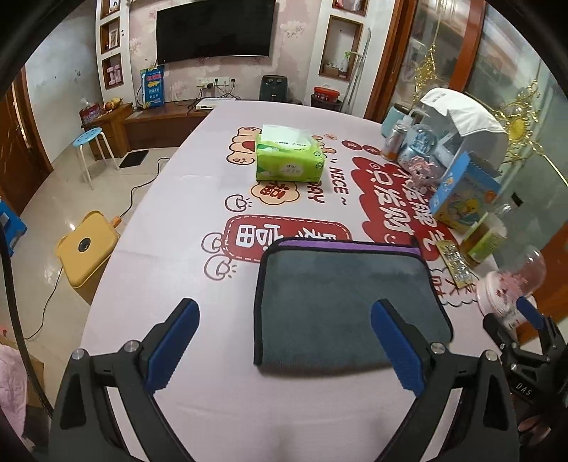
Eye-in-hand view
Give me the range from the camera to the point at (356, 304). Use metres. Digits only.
0.281
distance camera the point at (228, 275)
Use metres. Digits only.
0.301
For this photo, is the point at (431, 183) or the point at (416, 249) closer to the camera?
point at (416, 249)
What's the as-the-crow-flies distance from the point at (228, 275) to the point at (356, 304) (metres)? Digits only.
0.185
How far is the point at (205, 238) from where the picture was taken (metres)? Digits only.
0.333
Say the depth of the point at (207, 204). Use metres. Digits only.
0.377
